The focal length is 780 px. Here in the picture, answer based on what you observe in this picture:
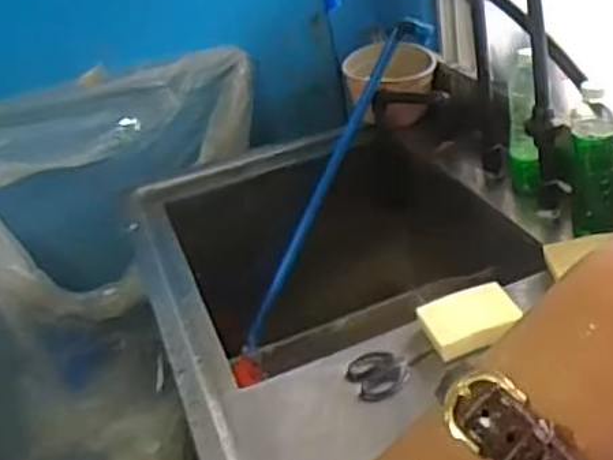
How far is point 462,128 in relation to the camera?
122.6 centimetres

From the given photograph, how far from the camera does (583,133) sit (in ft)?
2.926

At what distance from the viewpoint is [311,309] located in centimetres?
136.8

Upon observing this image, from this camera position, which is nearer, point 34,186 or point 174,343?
point 174,343

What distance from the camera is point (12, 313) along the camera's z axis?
138.4cm

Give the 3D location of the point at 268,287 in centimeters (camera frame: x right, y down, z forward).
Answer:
(-6.3, 9.7, 139.1)

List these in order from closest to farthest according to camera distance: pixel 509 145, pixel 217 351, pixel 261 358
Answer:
pixel 217 351
pixel 509 145
pixel 261 358

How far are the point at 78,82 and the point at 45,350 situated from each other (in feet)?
1.564

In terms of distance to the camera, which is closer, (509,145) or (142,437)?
(509,145)

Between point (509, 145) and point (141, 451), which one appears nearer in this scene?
point (509, 145)

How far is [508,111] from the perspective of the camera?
1067 millimetres

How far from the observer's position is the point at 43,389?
143.4cm

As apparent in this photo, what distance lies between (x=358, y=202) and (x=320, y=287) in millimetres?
160

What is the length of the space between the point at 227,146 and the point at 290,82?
186 mm

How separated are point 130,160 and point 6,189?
21.2 cm

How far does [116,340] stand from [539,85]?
2.859 feet

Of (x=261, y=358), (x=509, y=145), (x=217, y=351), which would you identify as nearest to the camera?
(x=217, y=351)

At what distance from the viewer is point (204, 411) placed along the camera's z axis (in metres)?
0.828

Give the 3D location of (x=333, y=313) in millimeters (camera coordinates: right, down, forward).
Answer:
(50, 141, 1375)

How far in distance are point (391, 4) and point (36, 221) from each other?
0.756 meters

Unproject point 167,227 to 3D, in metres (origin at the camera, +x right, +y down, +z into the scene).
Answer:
(-0.199, -0.007, 1.161)

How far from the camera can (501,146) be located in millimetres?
1097

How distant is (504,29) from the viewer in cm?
112.9
